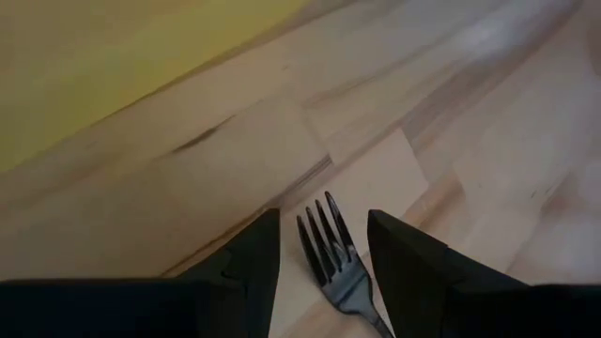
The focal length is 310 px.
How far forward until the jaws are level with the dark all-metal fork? Around 0.027 metres to go.
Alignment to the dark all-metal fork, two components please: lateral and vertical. Move the gripper 0.009 metres right and 0.043 metres down.
